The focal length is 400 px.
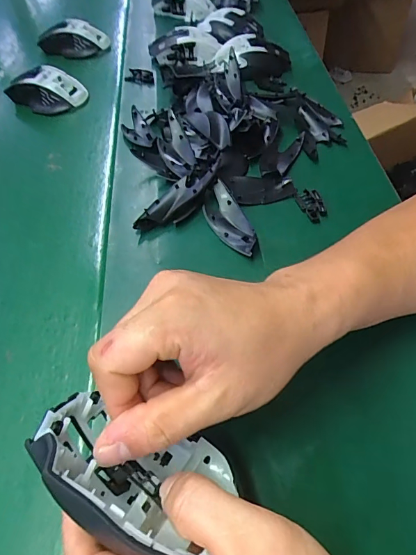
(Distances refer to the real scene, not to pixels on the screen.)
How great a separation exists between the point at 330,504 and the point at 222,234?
0.234 m

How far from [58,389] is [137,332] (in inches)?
5.86

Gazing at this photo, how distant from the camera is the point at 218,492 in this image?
0.182 meters

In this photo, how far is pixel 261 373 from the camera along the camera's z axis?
8.34 inches

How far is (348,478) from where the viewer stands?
26.0 centimetres

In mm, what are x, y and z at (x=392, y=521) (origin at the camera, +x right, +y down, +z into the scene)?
(114, 150, 246)

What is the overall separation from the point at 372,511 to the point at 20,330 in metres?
0.293

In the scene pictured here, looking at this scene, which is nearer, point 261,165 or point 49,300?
point 49,300

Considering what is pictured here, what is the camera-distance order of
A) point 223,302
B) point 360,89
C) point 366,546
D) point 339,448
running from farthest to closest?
point 360,89, point 339,448, point 366,546, point 223,302

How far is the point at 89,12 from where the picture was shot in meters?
1.141

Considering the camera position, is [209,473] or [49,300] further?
[49,300]

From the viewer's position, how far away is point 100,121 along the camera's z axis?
505 mm

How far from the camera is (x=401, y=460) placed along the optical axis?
26.6 centimetres

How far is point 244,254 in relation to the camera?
14.43 inches

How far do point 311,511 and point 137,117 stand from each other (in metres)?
0.452

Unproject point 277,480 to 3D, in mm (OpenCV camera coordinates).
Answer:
(45, 130, 257)

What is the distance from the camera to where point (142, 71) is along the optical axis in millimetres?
560

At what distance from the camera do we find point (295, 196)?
412 millimetres

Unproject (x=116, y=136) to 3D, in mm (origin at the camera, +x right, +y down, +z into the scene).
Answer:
(-111, -170, 484)

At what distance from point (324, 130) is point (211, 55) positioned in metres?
0.226

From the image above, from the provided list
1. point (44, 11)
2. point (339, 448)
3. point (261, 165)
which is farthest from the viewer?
point (44, 11)

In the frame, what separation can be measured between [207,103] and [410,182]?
77.2 cm

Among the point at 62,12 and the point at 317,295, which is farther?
the point at 62,12
